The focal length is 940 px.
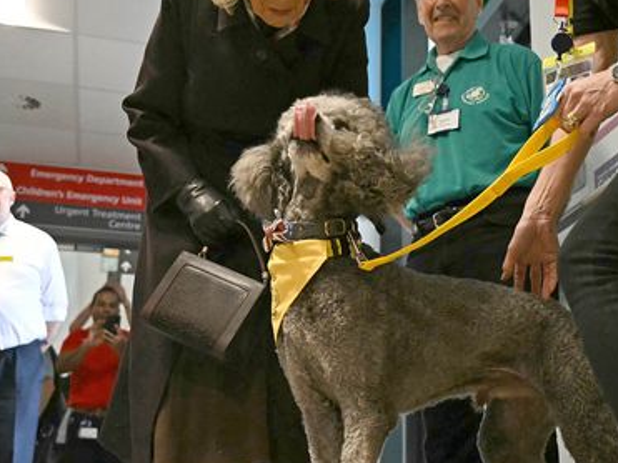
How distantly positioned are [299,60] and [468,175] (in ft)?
2.01

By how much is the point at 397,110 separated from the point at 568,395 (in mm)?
1345

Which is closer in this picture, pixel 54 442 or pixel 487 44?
pixel 487 44

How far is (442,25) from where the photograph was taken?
8.62ft

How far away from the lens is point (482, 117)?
94.5 inches

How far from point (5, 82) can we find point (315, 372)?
5.99m

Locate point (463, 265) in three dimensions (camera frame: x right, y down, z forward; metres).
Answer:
(0.36, 0.08, 2.19)

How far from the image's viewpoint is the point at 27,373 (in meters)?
4.17

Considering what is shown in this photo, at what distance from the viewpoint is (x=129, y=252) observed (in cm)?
904

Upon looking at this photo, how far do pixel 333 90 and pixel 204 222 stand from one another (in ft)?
1.24

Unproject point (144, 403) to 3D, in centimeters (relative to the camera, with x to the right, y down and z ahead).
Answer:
(-31, 33, 181)

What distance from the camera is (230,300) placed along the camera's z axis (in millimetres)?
1696

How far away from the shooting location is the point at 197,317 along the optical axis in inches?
67.1

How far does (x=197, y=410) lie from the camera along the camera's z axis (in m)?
1.77

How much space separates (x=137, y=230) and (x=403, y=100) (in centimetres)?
624

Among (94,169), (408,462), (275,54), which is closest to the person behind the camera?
(275,54)

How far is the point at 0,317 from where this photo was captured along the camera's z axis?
4.16m

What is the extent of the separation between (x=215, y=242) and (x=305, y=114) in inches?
14.2

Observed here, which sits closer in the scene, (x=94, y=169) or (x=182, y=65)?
(x=182, y=65)

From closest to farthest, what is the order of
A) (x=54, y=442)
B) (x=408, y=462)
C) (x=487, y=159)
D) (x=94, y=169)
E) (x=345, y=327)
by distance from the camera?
(x=345, y=327)
(x=487, y=159)
(x=408, y=462)
(x=54, y=442)
(x=94, y=169)

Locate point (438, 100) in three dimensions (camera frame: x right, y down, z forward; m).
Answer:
(0.35, -0.35, 2.52)

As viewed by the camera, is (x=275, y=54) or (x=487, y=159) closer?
(x=275, y=54)

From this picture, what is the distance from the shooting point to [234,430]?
176 cm
